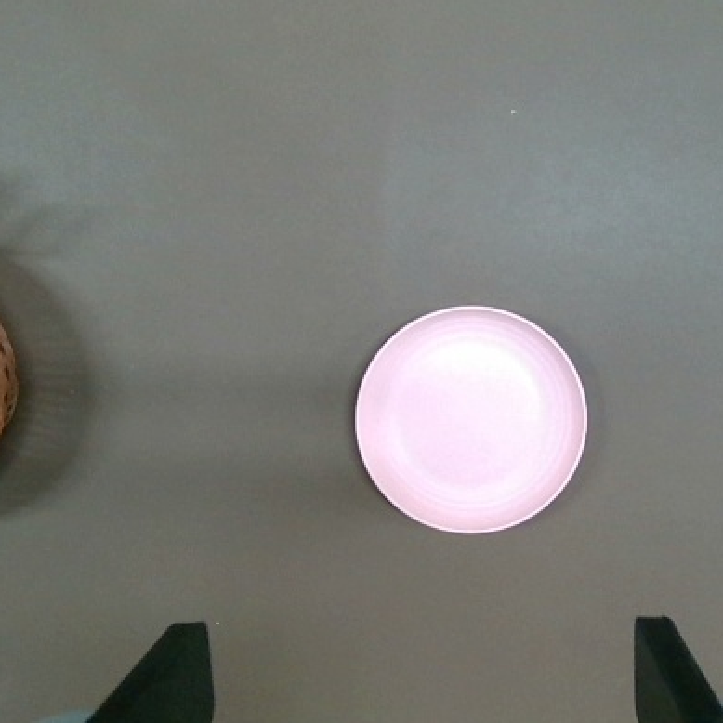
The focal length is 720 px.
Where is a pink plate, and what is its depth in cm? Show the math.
Position in the image: (473, 400)
Edges: (355, 420), (586, 420)
Size in pixels = 586 - 355 = 231 px
Physical size ≈ 19.9 cm
Distance from the camera = focal length · physical size / size in pixels = 720 · 19.9 / 231 = 62.0 cm
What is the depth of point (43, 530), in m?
0.648
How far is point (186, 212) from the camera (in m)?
0.613
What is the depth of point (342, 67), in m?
0.599
